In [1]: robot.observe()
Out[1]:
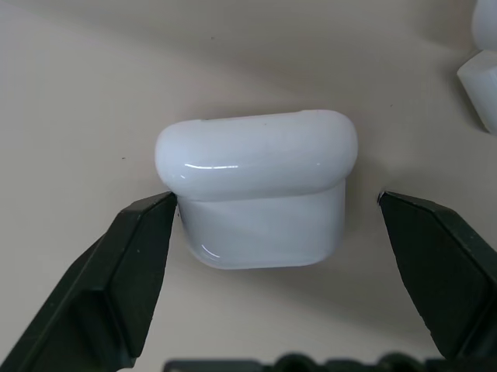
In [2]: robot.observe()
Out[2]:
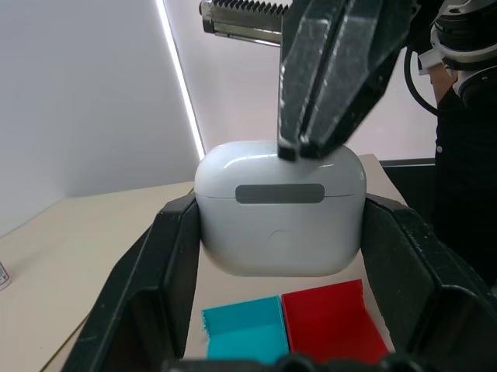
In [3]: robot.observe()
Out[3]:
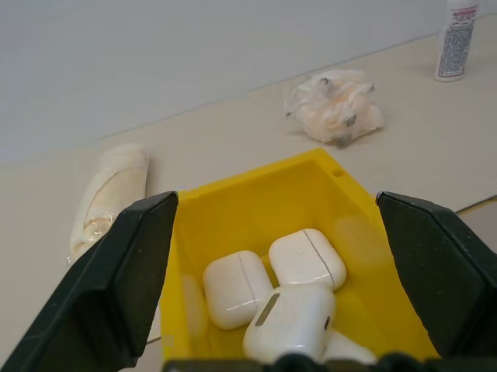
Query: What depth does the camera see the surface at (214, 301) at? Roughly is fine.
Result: About 19 cm
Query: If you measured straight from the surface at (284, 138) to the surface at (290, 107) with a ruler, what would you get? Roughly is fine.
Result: About 4 cm
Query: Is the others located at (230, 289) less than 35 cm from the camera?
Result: Yes
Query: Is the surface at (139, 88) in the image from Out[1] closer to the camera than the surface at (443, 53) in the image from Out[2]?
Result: Yes
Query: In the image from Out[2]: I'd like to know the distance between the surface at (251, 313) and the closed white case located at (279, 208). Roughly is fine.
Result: About 21 cm
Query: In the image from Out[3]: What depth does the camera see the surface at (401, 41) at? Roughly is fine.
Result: About 55 cm
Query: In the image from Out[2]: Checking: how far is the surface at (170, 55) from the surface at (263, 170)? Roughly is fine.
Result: About 97 cm
